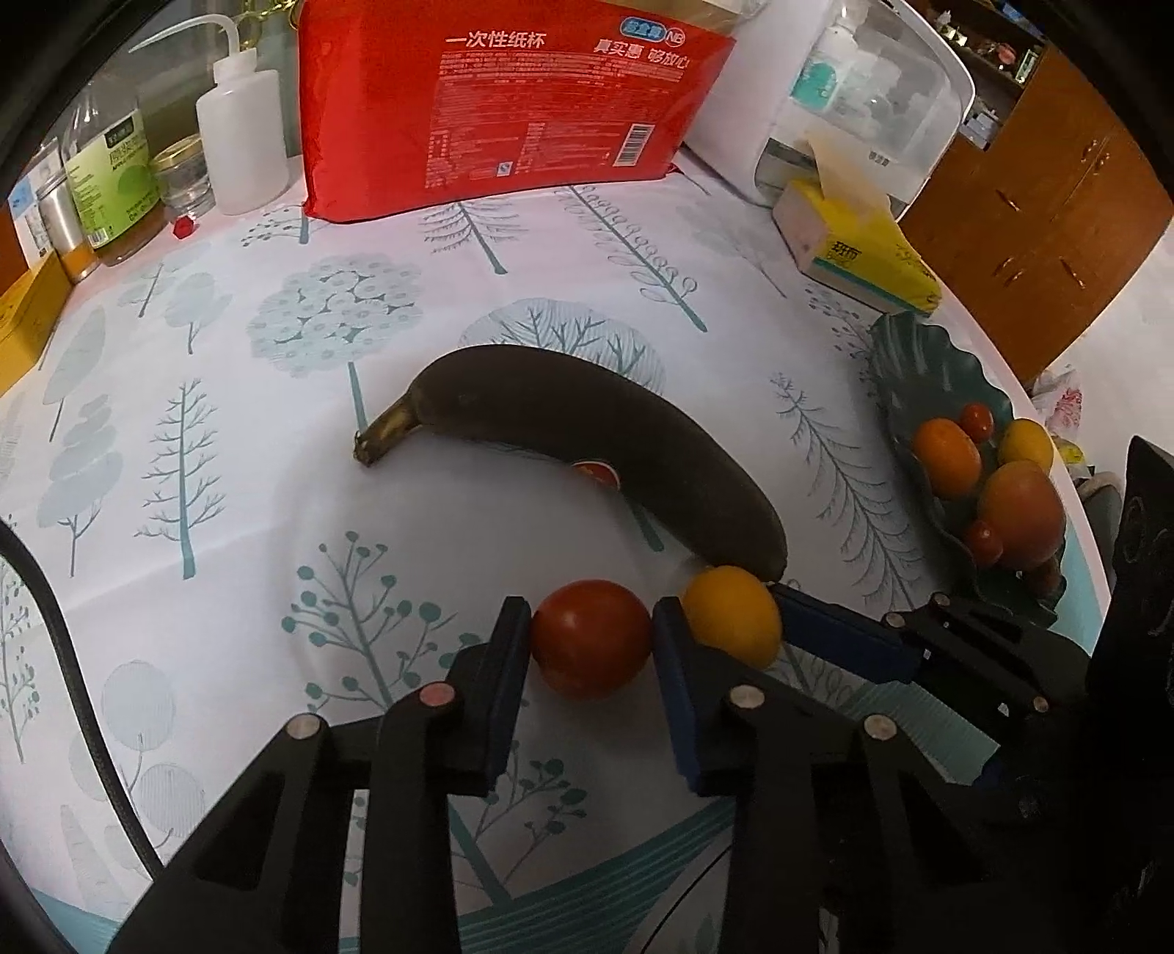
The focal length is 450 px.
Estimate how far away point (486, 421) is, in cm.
14.1
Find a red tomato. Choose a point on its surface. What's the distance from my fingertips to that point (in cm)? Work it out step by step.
Where the fingertips would meet: at (583, 615), depth ≈ 13.1 cm
Red tomato: at (593, 627), depth ≈ 10.9 cm
Forward = object depth - fingertip depth = 10.9 - 13.1 = -2.2 cm
Right of the fingertips ≈ 0.2 cm
Down from the fingertips ≈ -0.2 cm
Total distance = √(forward² + right² + down²) = √((-2.2)² + 0.2² + (-0.2)²) = 2.2 cm
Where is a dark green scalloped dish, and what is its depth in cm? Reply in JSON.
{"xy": [923, 376], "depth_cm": 24.9}
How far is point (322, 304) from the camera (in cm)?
17.3
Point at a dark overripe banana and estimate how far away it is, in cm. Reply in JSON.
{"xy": [569, 409], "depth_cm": 14.0}
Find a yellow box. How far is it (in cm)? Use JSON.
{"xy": [862, 256], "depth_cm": 24.7}
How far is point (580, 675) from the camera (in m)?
0.109
